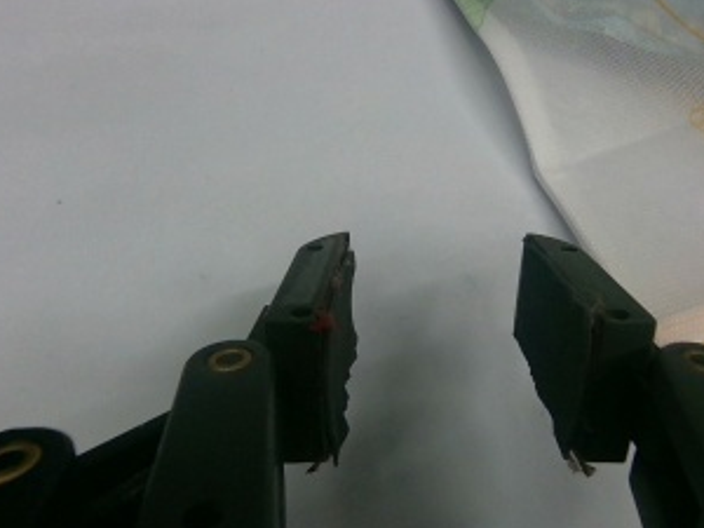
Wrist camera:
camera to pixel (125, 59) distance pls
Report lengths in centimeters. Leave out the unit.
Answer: 18.5
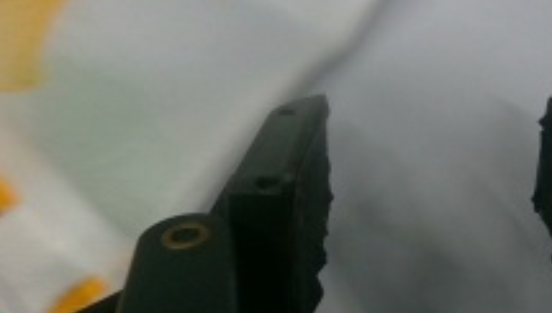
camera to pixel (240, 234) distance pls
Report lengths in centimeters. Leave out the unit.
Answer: 7.4
